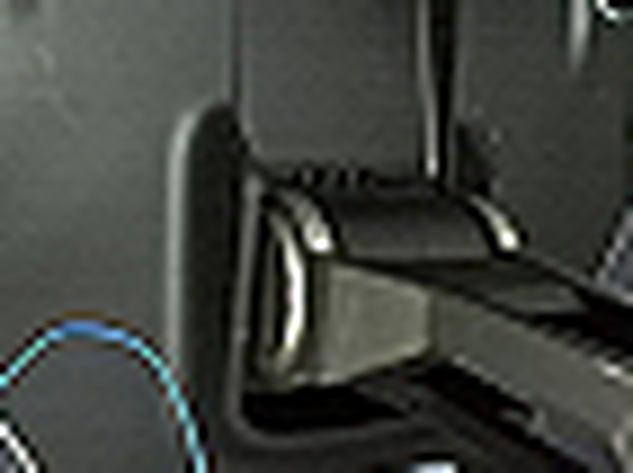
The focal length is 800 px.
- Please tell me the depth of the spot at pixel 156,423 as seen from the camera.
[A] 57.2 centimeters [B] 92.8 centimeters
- [A]
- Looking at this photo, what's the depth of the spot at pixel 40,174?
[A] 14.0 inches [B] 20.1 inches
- [B]
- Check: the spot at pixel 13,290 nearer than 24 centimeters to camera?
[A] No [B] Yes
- [A]
